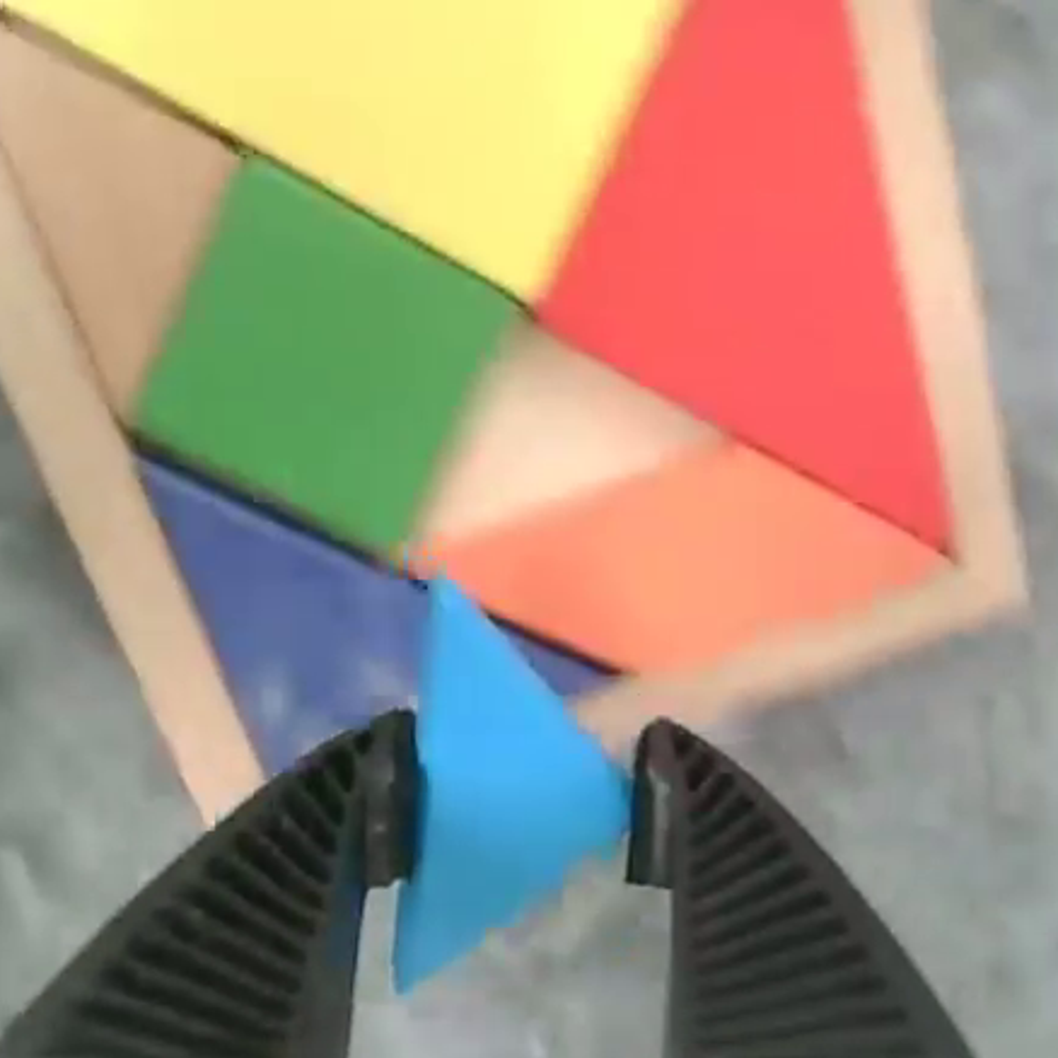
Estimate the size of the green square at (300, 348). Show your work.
Physical span ≈ 3.5 cm
Endpoints: (187, 291), (452, 425)
Span in pixels = sqrt((452 - 187)^2 + (425 - 291)^2) = 297 px
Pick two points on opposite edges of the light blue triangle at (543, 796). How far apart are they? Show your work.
Physical span ≈ 2.2 cm
Endpoints: (424, 785), (628, 805)
Span in pixels = sqrt((628 - 424)^2 + (805 - 785)^2) = 205 px
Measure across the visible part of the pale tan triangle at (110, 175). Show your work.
Physical span ≈ 2.2 cm
Endpoints: (27, 211), (205, 135)
Span in pixels = sqrt((205 - 27)^2 + (211 - 135)^2) = 194 px
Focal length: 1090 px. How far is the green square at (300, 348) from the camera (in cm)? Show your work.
Depth = focal length * physical span / span in pixels = 1090 * 3.5 / 297 = 12.8 cm
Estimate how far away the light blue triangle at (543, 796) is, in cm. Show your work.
Depth = focal length * physical span / span in pixels = 1090 * 2.2 / 205 = 11.7 cm
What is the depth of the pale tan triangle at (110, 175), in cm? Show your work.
Depth = focal length * physical span / span in pixels = 1090 * 2.2 / 194 = 12.4 cm
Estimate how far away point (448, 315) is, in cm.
13.4
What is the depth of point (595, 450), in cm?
14.8
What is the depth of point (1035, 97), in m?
0.152
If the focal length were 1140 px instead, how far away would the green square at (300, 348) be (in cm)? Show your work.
Depth = focal length * physical span / span in pixels = 1140 * 3.5 / 297 = 13.4 cm
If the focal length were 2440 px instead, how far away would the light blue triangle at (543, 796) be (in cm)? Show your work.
Depth = focal length * physical span / span in pixels = 2440 * 2.2 / 205 = 26.2 cm
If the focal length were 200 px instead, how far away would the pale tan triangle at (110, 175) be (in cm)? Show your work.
Depth = focal length * physical span / span in pixels = 200 * 2.2 / 194 = 2.3 cm
